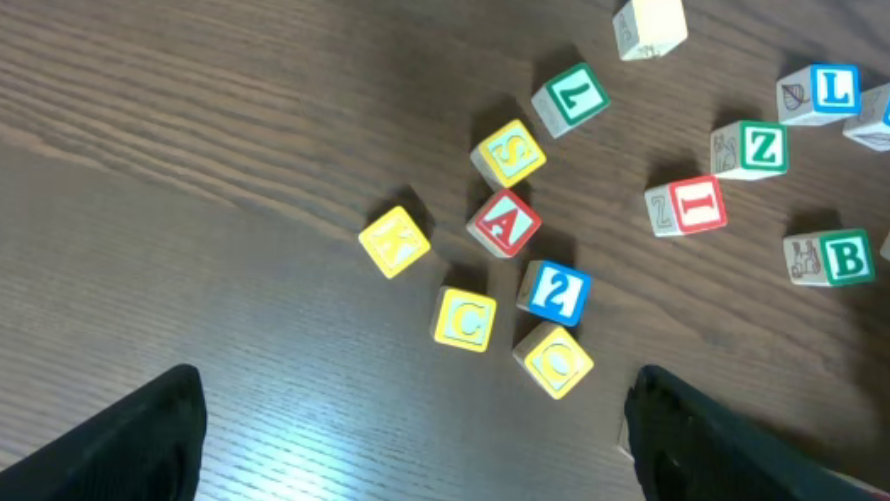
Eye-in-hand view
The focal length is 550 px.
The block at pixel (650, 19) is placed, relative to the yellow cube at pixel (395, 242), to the right in this shot.
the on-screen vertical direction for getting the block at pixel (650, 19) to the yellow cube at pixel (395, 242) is down
